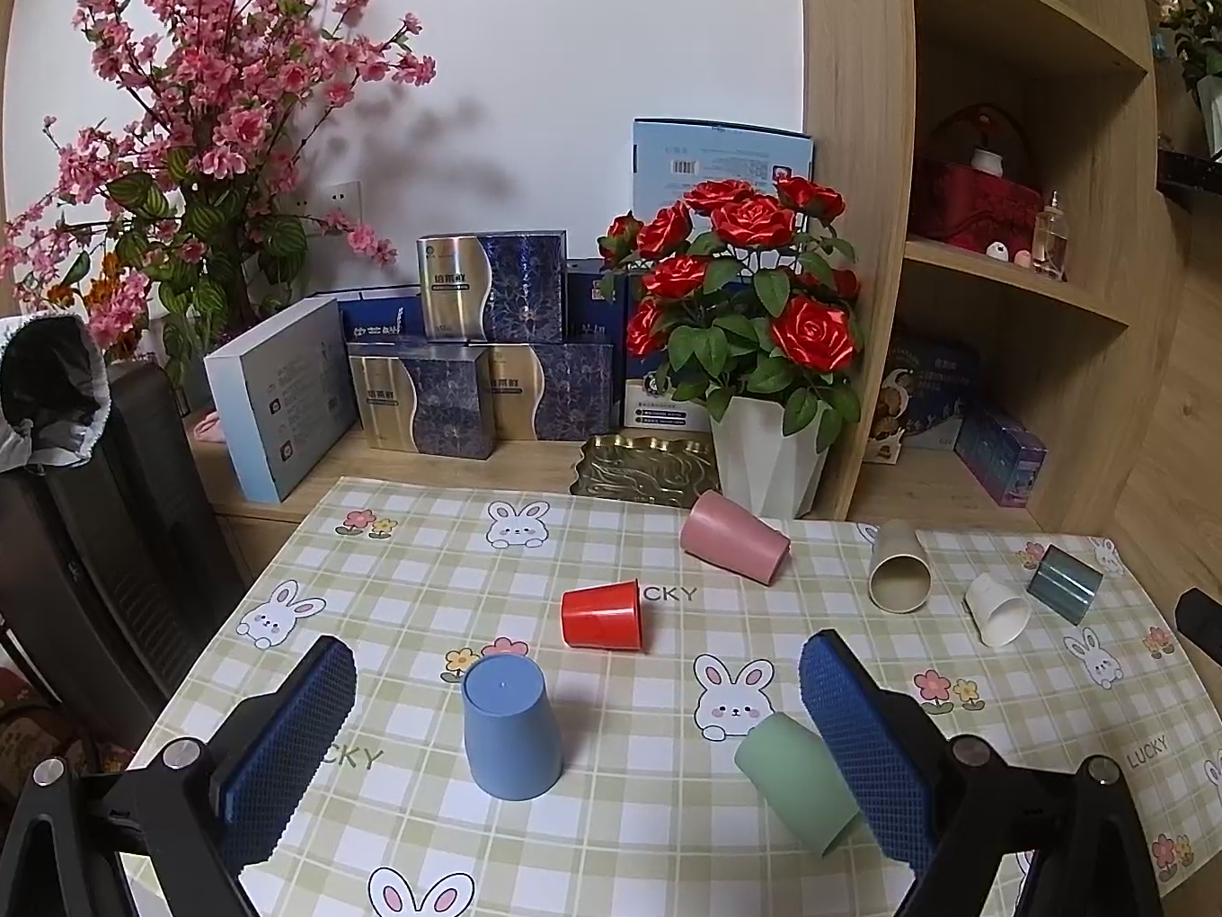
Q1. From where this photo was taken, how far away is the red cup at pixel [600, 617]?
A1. About 45.8 centimeters

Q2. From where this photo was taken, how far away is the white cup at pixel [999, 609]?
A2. About 46.3 centimeters

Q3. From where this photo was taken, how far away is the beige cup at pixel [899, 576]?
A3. About 53.8 centimeters

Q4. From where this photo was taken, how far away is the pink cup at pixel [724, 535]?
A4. About 55.1 centimeters

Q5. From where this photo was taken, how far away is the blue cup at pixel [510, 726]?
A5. About 31.7 centimeters

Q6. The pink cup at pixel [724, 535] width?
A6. About 6.5 centimeters

